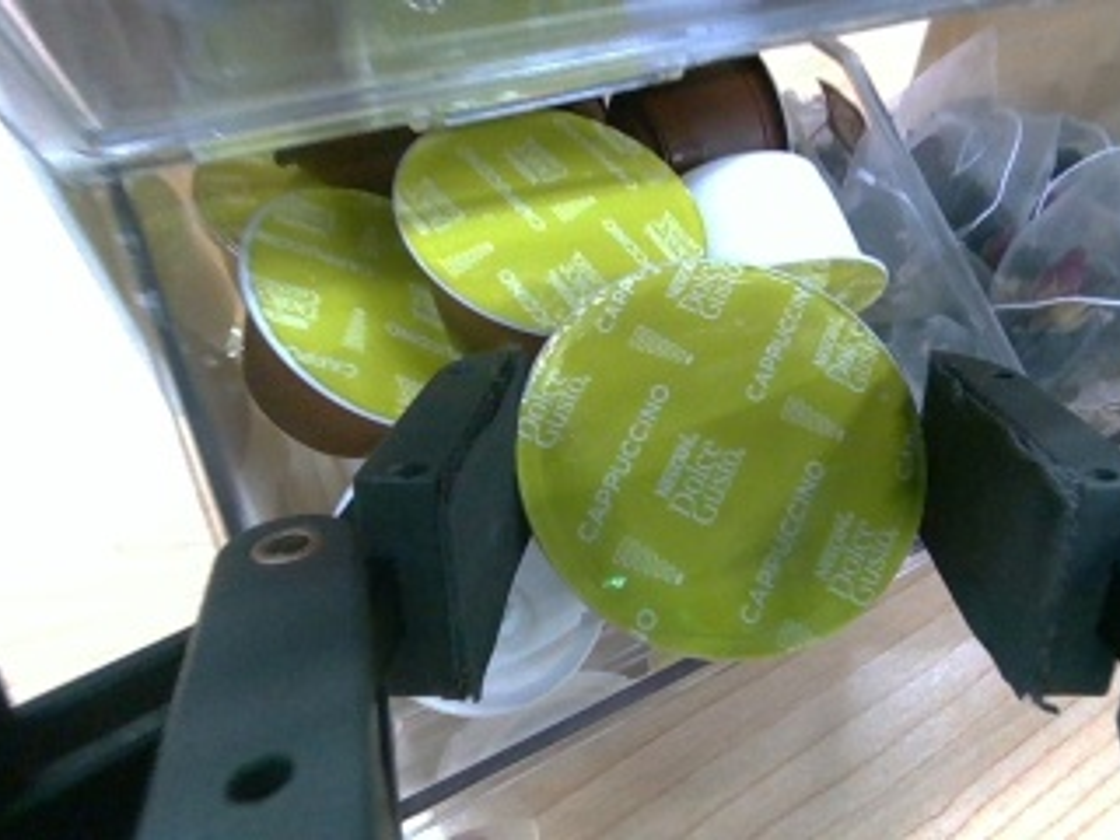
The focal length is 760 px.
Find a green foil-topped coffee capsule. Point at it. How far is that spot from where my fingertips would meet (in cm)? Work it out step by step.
Where the fingertips would meet: pixel (709, 387), depth ≈ 10.8 cm
Green foil-topped coffee capsule: pixel (719, 446), depth ≈ 8.7 cm
Ahead = object depth - fingertip depth = 8.7 - 10.8 = -2.1 cm
Right of the fingertips ≈ 0.0 cm
Down from the fingertips ≈ 0.8 cm
Total distance = sqrt(ahead^2 + right^2 + down^2) = sqrt((-2.1)^2 + 0.0^2 + 0.8^2) = 2.2 cm
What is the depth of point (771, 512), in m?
0.085
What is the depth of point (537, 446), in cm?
8.6
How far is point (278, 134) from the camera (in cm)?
9.9
